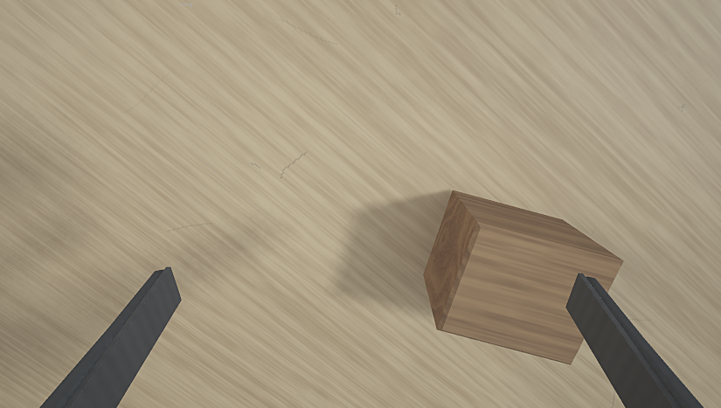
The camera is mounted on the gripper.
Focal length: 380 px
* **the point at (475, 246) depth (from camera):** 12.5 cm
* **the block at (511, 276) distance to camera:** 12.8 cm
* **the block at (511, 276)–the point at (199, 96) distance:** 14.3 cm
